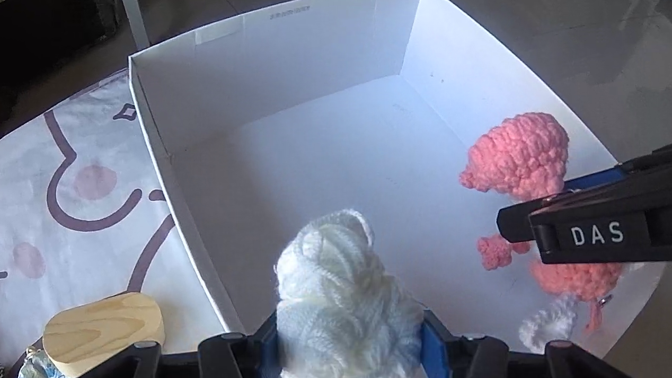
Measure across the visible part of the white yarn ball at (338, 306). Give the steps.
Real span ~ 4.8 cm
Endpoints: (277, 308), (419, 305)
Span in the image = sqrt((419 - 277)**2 + (308 - 305)**2) = 142 px
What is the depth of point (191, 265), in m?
0.280
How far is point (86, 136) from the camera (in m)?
0.325
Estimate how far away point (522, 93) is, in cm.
27.5
